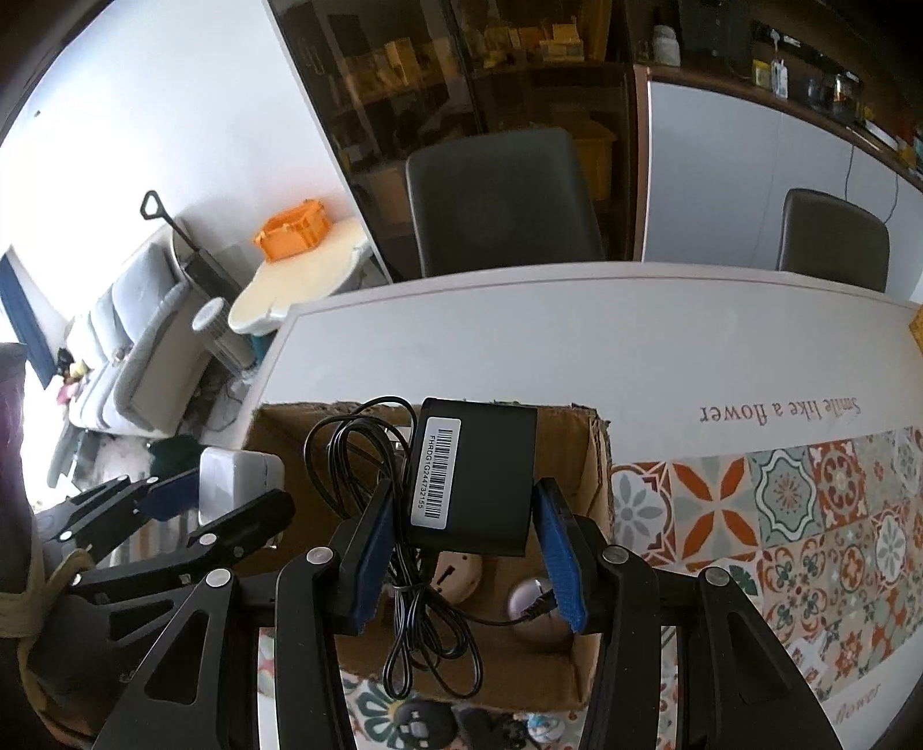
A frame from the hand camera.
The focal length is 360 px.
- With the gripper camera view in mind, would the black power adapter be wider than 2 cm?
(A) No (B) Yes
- B
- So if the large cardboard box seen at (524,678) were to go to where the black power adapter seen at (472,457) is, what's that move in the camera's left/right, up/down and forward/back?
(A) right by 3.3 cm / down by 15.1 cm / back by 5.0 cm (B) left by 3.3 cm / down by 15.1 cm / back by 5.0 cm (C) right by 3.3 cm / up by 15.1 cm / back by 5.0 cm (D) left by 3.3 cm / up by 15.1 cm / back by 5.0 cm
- D
